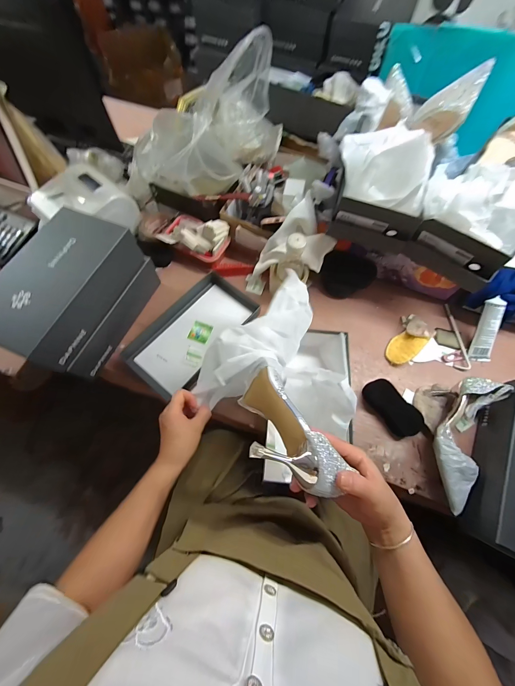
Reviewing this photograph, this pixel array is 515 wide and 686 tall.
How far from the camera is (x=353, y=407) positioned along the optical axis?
46.5cm

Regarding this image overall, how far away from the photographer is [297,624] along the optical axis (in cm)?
22.9

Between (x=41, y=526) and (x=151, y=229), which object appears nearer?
(x=151, y=229)

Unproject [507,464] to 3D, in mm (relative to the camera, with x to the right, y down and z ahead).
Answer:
(428, 209, 468)

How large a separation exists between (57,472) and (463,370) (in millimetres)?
1524

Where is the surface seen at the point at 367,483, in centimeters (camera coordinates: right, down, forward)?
(12.0, 15.4, 29.8)

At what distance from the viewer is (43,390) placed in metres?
1.163

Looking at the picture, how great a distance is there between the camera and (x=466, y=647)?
28.3cm

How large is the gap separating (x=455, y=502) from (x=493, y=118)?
2.588 feet

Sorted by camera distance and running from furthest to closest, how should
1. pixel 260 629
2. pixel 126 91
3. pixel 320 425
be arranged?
1. pixel 126 91
2. pixel 320 425
3. pixel 260 629

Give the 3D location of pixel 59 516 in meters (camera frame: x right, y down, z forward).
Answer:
(-0.805, 0.705, 1.107)

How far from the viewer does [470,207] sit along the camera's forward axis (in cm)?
44.5

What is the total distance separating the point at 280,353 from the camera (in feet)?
1.550

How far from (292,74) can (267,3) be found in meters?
0.159

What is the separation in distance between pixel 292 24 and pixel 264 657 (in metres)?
1.214

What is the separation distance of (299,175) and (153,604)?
87.7 cm

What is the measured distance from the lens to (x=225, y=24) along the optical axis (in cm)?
75.7

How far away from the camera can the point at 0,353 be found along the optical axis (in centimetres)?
60.9

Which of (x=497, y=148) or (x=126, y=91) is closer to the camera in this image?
(x=497, y=148)

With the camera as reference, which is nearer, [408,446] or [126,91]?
[408,446]

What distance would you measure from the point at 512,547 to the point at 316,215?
2.240ft

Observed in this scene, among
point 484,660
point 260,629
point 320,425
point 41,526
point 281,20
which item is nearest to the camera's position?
point 260,629

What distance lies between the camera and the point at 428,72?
562mm
